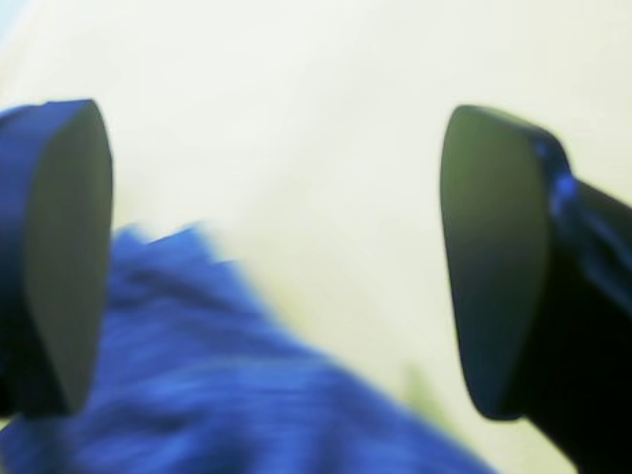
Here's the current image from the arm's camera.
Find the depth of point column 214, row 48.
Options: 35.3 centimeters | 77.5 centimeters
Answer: 35.3 centimeters
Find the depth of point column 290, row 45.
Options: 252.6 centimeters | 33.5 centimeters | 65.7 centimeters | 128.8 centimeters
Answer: 33.5 centimeters
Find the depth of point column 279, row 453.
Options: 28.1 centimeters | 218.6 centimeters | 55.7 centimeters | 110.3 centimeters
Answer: 28.1 centimeters
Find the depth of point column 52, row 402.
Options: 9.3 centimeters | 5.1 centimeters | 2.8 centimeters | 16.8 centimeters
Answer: 9.3 centimeters
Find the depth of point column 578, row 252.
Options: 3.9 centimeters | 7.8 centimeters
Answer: 7.8 centimeters
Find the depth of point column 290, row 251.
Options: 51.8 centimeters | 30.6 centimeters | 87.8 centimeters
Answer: 30.6 centimeters
